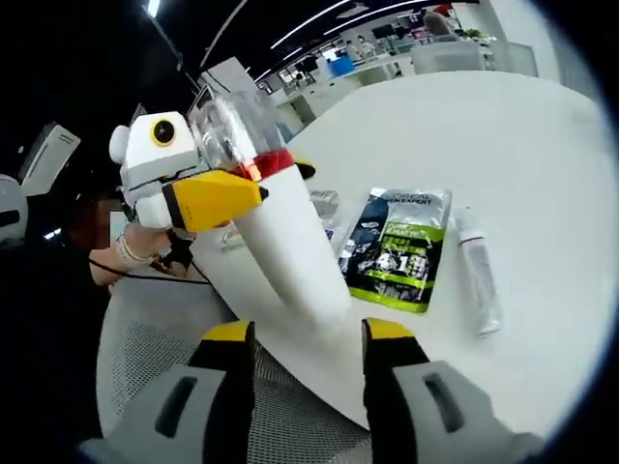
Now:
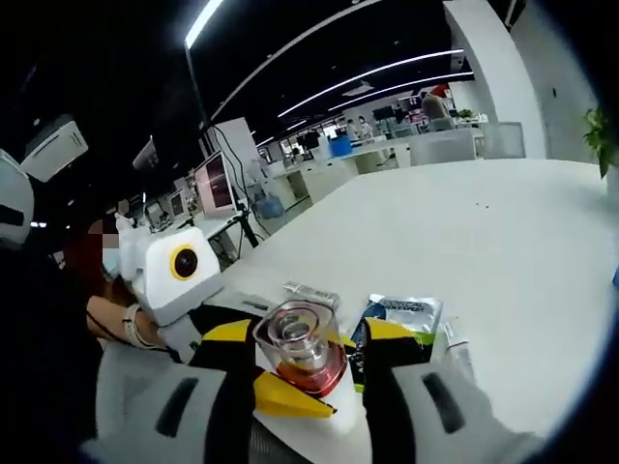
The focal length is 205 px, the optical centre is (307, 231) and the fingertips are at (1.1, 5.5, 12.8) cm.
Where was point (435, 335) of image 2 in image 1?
[445, 231]
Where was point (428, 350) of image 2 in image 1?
[438, 249]
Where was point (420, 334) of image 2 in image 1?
[427, 229]
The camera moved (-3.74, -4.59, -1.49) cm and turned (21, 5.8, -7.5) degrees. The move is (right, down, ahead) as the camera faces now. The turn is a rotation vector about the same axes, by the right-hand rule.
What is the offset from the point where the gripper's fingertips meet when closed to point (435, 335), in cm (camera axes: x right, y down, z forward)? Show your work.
Same point in image 1: (445, 231)
Lens distortion: too large to triangulate
Depth by eye ≈ 19.1 cm
Right of the camera ≈ 15.8 cm
Down from the camera ≈ 12.9 cm
Offset = (right, down, depth) − fingertips = (15.8, 12.9, 19.1) − (1.1, 5.5, 12.8) = (14.7, 7.4, 6.3) cm
Would the fingertips close on that exact spot? no
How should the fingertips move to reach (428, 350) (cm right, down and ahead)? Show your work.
Same point in image 1: (438, 249)
Lens distortion: too large to triangulate
Depth by eye ≈ 17.8 cm
Right of the camera ≈ 14.3 cm
Down from the camera ≈ 14.0 cm
Offset = (right, down, depth) − fingertips = (14.3, 14.0, 17.8) − (1.1, 5.5, 12.8) = (13.2, 8.5, 5.0) cm
Would the fingertips close on that exact spot? no
